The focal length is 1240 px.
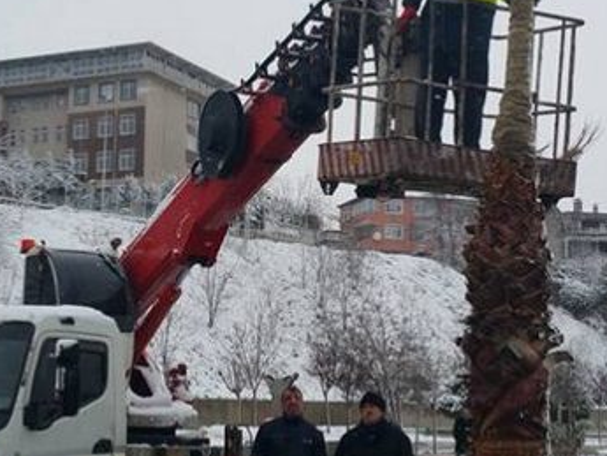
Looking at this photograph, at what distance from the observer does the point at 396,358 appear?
42630 mm

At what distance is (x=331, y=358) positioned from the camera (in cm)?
4326

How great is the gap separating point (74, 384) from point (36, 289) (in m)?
1.89

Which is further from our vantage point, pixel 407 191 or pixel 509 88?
pixel 407 191

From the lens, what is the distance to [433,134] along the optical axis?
9.24m

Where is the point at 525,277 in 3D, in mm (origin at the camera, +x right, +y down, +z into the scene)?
(1237, 276, 7001)

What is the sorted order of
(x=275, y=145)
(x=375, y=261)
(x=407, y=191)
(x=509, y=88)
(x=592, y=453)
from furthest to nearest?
(x=375, y=261) > (x=592, y=453) > (x=275, y=145) > (x=407, y=191) > (x=509, y=88)

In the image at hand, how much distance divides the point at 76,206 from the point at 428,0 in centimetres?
5552

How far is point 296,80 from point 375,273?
51688 millimetres

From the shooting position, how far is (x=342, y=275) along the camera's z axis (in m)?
56.3

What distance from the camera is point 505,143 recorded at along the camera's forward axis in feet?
24.0

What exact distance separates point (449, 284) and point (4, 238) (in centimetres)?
3182

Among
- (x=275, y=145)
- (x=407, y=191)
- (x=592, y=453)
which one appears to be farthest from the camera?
(x=592, y=453)

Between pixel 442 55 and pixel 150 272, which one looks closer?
pixel 442 55

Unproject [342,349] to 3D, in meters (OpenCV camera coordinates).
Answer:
(1.34, 4.25, 43.47)

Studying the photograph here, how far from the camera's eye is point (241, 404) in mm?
37972

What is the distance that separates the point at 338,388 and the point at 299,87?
34583 millimetres

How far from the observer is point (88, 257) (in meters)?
12.1

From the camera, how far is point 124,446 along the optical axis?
1087 centimetres

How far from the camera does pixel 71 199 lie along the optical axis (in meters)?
63.7

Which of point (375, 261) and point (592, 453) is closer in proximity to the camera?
point (592, 453)

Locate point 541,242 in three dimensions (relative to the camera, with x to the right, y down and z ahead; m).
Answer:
(1.34, 0.08, 7.10)

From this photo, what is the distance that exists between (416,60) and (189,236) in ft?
11.8
